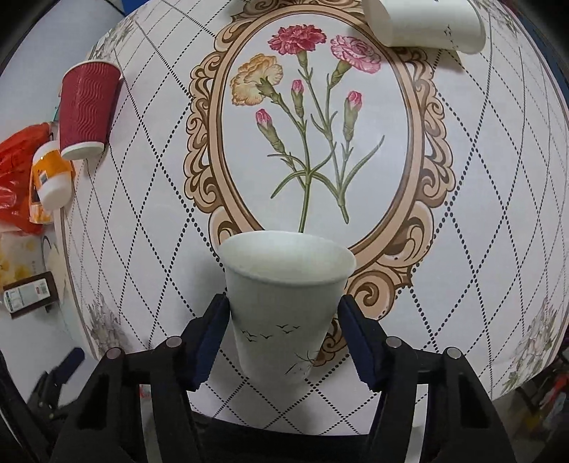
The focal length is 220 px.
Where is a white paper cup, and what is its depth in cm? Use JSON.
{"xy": [275, 336], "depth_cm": 10.1}
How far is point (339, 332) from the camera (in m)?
0.165
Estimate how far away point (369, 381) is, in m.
0.063
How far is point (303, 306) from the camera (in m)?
0.094
